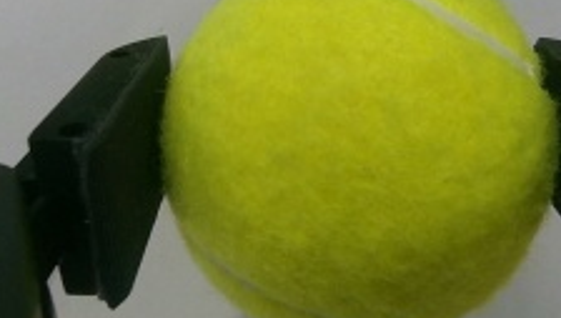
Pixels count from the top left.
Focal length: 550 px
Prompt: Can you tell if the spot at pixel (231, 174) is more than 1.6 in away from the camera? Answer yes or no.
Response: yes

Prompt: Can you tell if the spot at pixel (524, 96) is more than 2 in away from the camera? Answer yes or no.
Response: yes

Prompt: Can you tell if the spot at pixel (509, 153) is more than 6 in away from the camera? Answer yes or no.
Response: no

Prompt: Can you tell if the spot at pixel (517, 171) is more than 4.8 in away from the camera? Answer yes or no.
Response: no

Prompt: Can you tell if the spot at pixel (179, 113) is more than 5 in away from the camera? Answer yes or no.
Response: no

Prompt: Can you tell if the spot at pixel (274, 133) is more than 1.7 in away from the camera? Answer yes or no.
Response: yes

